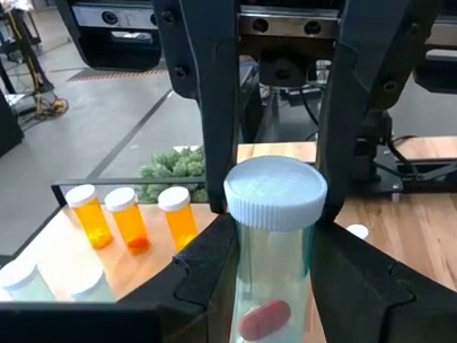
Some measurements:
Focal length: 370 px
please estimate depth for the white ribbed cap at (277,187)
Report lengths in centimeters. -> About 10 cm from the camera.
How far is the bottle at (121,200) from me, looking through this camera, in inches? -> The depth is 13 in.
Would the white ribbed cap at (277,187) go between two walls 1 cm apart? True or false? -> false
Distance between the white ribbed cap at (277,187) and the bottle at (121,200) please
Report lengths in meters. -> Estimated: 0.25 m.
